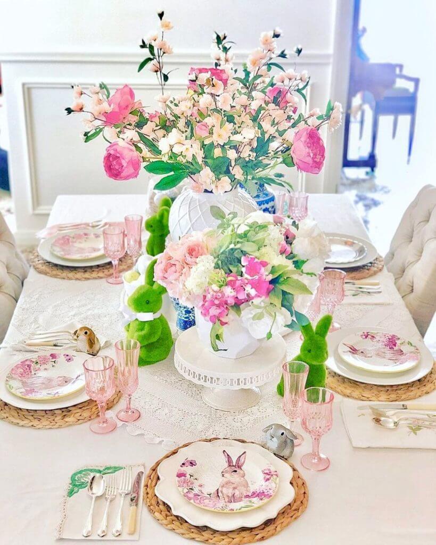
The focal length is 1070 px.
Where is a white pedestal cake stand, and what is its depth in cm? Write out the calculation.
Pixel: (229, 371)
Opposite edges: (175, 365), (278, 376)
Size in pixels = √((278 - 175)² + (376 - 365)²) = 104 px
Actual size ≈ 24.3 cm
Distance from the camera = focal length · actual size / size in pixels = 1070 · 24.3 / 104 = 250.0 cm
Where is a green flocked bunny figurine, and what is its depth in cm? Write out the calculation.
Pixel: (152, 328)
Opposite edges: (148, 265), (153, 363)
Size in pixels = √((153 - 148)² + (363 - 265)²) = 98 px
Actual size ≈ 24.9 cm
Distance from the camera = focal length · actual size / size in pixels = 1070 · 24.9 / 98 = 271.9 cm
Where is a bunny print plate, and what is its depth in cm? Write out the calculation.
Pixel: (227, 478)
Opposite edges: (177, 474), (278, 482)
Size in pixels = √((278 - 177)² + (482 - 474)²) = 101 px
Actual size ≈ 21.8 cm
Distance from the camera = focal length · actual size / size in pixels = 1070 · 21.8 / 101 = 231.0 cm
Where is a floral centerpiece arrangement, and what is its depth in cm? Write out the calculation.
Pixel: (210, 120)
Opposite edges: (68, 112), (340, 116)
Size in pixels = √((340 - 68)² + (116 - 112)²) = 272 px
Actual size ≈ 67.9 cm
Distance from the camera = focal length · actual size / size in pixels = 1070 · 67.9 / 272 = 267.1 cm
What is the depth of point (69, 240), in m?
3.531
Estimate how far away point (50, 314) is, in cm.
304.7
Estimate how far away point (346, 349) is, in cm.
279.1
